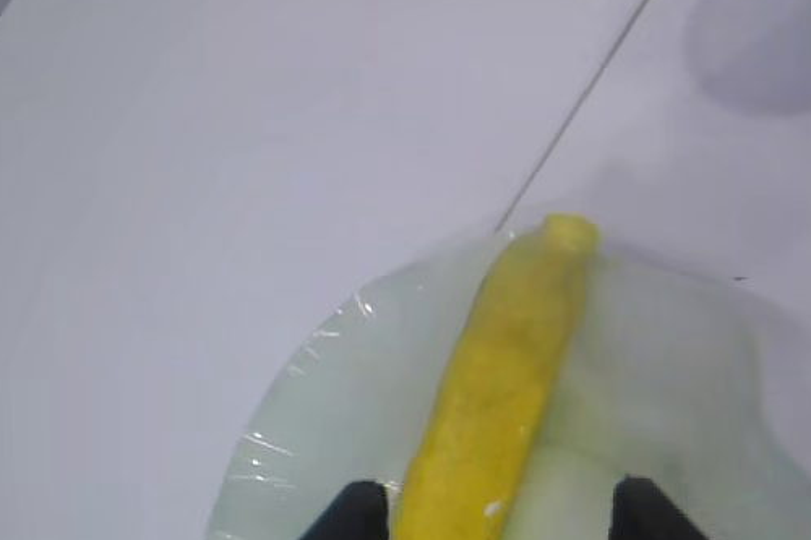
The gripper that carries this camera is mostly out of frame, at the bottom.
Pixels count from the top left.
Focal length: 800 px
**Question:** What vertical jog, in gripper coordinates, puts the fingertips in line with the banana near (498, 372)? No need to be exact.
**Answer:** 0.04 m down.

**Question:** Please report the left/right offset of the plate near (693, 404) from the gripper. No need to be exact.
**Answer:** 0.07 m to the right.

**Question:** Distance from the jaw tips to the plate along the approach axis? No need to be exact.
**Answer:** Approximately 0.15 m.

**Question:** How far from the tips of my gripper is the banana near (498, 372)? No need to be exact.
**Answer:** Approximately 0.15 m.

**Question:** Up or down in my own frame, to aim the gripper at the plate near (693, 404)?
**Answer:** Down.

